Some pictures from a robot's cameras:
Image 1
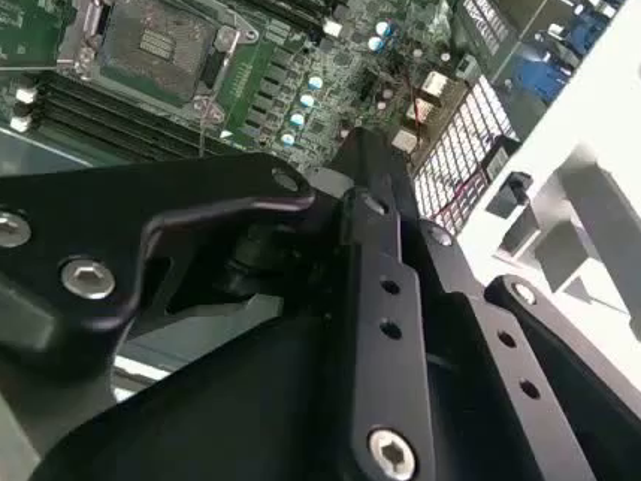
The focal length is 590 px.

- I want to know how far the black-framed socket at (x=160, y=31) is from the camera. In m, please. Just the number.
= 0.328
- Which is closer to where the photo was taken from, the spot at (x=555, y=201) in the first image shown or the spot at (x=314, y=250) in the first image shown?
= spot at (x=314, y=250) in the first image shown
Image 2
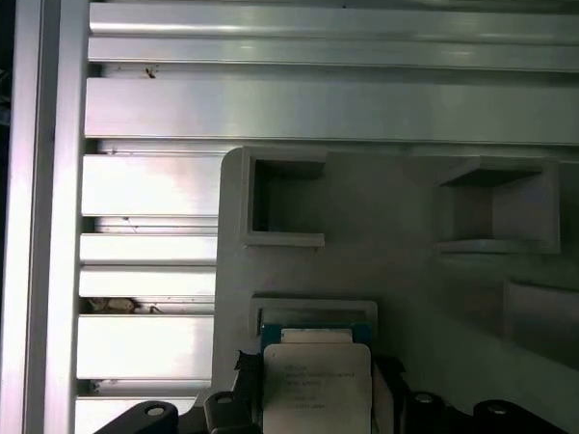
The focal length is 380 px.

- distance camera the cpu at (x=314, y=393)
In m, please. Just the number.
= 0.146
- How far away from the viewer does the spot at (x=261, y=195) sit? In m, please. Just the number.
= 0.172
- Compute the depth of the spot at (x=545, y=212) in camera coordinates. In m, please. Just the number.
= 0.150
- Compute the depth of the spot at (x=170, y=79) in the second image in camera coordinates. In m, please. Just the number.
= 0.198
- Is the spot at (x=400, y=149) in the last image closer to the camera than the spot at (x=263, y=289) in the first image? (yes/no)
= No.
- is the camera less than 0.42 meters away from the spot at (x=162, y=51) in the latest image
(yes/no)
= Yes.
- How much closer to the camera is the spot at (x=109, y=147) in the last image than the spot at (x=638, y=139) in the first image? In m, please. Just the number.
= 0.174
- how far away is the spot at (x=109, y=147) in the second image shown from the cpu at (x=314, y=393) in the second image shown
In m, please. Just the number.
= 0.154
